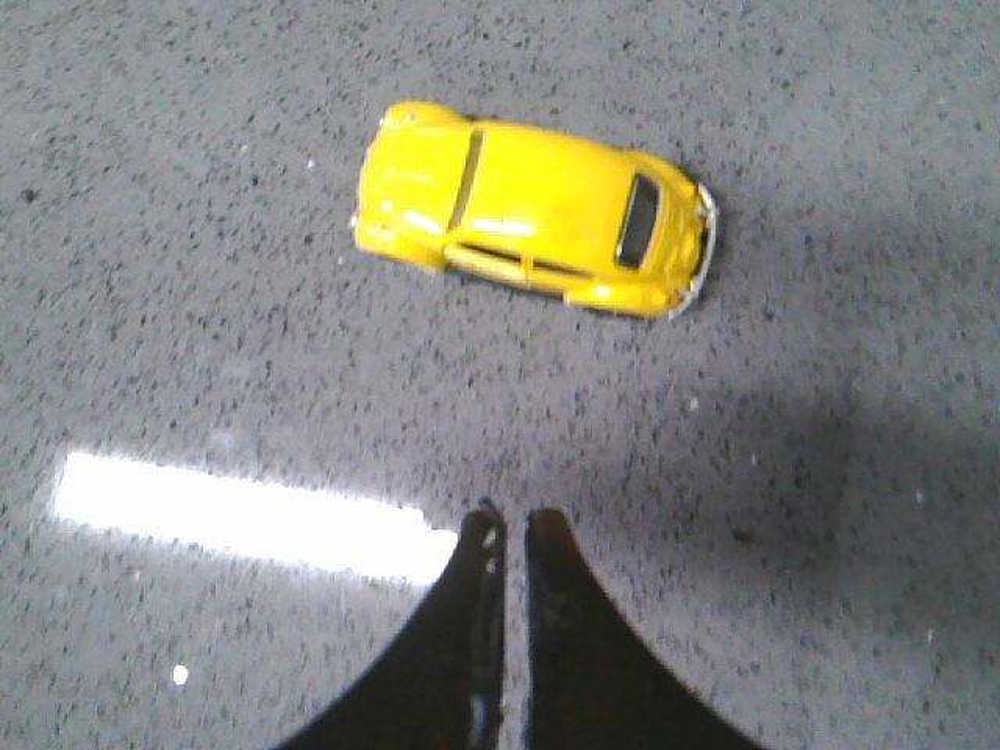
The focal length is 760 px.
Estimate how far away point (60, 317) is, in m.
0.254
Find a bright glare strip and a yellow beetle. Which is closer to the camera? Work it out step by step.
Bright glare strip: at (238, 516), depth ≈ 24.5 cm
Yellow beetle: at (605, 227), depth ≈ 20.5 cm
Depths: 20.5 < 24.5
Answer: yellow beetle
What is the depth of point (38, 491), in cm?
25.0
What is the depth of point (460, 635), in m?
0.081
